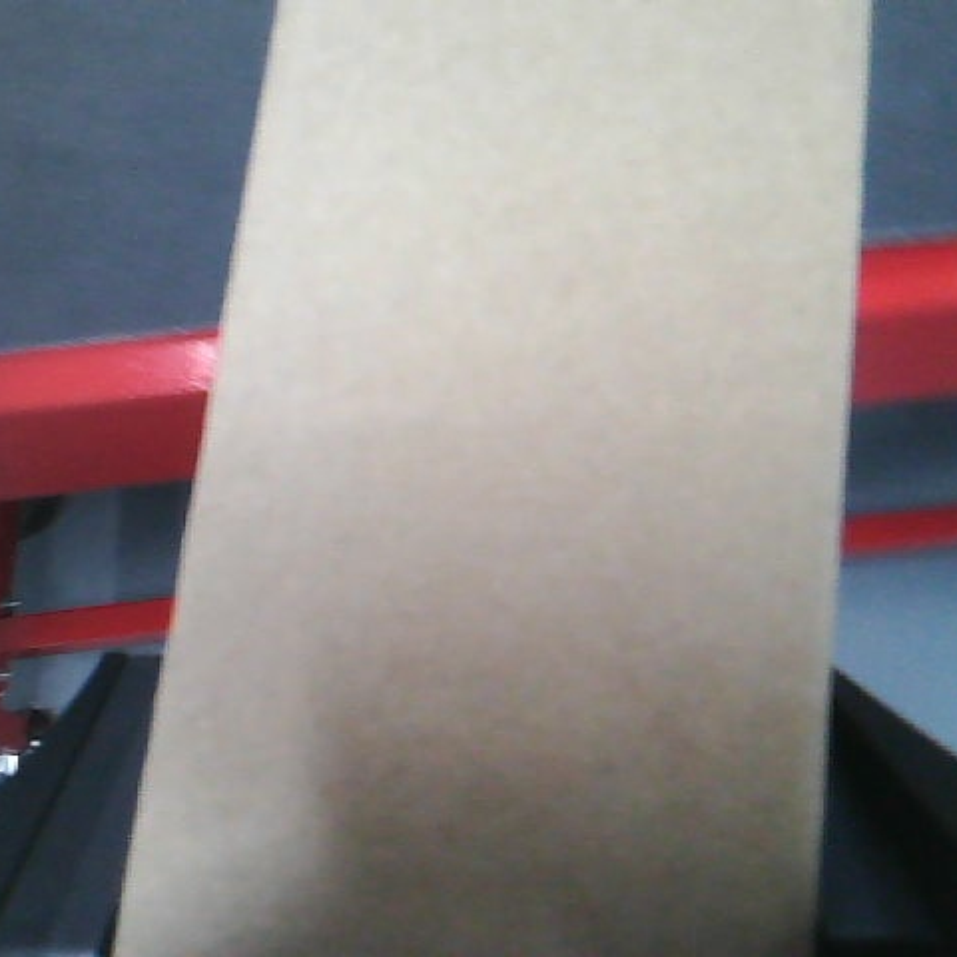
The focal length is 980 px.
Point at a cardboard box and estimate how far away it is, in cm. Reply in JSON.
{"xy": [521, 501], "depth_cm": 8.3}
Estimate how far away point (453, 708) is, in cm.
8.0
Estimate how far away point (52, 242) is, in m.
0.500
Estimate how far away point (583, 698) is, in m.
0.079
